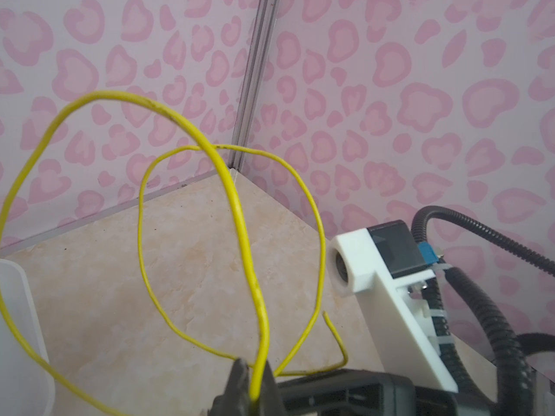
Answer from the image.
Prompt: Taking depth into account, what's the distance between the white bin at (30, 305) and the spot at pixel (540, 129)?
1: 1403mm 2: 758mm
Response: 2

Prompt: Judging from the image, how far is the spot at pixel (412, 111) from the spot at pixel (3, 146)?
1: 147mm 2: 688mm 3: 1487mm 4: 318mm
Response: 2

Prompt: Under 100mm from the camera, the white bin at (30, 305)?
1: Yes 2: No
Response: 2

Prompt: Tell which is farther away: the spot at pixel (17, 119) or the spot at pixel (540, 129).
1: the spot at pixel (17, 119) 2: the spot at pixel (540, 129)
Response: 2

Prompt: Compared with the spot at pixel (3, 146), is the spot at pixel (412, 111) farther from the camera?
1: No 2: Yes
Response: 2

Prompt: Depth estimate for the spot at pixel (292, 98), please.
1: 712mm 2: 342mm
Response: 1

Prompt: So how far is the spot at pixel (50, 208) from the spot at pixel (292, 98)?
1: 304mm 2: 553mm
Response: 2

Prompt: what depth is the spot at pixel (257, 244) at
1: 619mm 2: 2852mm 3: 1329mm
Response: 1

